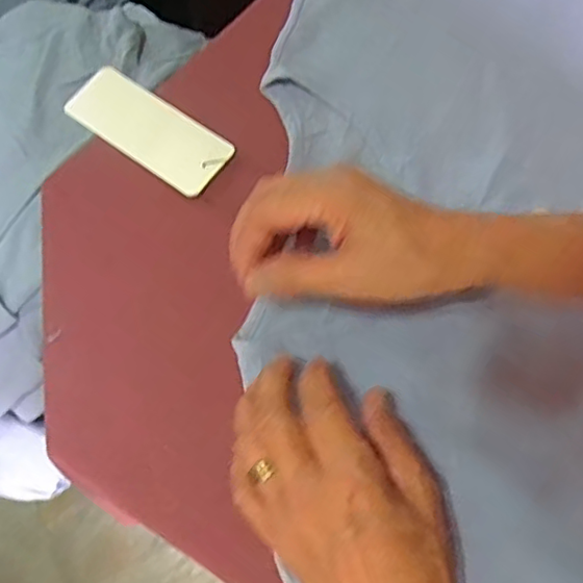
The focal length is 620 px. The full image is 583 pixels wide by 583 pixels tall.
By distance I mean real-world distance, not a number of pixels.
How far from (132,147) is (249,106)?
8.5cm

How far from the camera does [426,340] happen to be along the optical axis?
0.377 metres

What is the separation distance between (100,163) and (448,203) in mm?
234

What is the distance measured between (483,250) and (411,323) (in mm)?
89

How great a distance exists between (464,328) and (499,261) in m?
0.085

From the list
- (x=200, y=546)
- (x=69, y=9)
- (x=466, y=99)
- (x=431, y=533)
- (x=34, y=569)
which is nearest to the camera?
(x=431, y=533)

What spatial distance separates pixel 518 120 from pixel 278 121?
0.158m

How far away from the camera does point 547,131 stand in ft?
1.307

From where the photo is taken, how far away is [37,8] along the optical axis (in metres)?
0.630

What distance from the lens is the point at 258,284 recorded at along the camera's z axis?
32.8cm

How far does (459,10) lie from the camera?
16.99 inches

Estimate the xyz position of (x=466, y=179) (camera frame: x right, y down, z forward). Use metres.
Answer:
(0.113, -0.072, 0.397)

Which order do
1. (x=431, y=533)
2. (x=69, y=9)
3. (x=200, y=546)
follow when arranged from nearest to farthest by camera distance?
(x=431, y=533), (x=200, y=546), (x=69, y=9)

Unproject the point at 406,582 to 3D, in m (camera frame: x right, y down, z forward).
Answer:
(0.051, 0.128, 0.272)

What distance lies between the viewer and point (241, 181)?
1.338 feet

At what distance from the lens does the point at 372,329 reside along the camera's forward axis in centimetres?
37.8

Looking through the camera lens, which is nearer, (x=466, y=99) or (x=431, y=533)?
(x=431, y=533)

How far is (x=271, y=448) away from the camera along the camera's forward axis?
0.980ft

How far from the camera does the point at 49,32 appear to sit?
607 millimetres

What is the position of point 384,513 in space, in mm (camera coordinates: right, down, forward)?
(41, 98, 273)

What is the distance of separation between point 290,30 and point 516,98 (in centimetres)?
16.3

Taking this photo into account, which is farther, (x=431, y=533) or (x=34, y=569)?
(x=34, y=569)

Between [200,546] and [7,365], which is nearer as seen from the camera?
[200,546]
